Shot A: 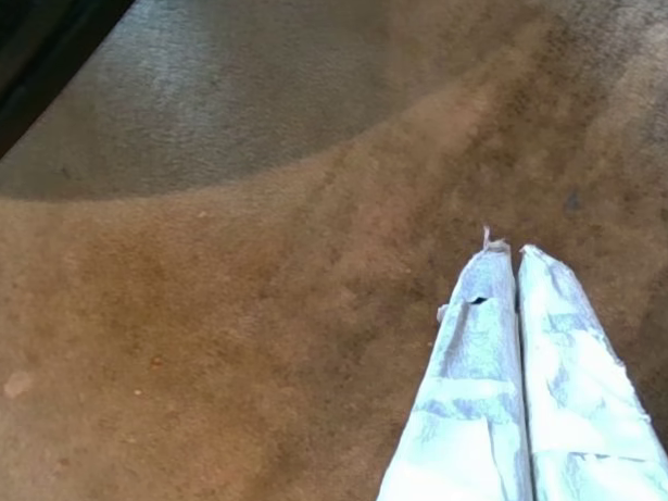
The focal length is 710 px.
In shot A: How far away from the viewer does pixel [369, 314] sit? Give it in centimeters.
58.6cm

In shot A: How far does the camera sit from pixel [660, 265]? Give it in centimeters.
54.1cm

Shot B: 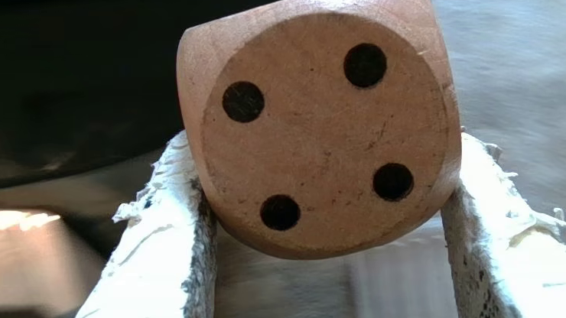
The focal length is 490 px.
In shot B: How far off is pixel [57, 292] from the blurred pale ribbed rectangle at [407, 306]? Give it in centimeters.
50.4cm

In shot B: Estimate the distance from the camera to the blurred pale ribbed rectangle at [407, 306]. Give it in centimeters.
70.4cm

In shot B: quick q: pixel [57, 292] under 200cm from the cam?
yes

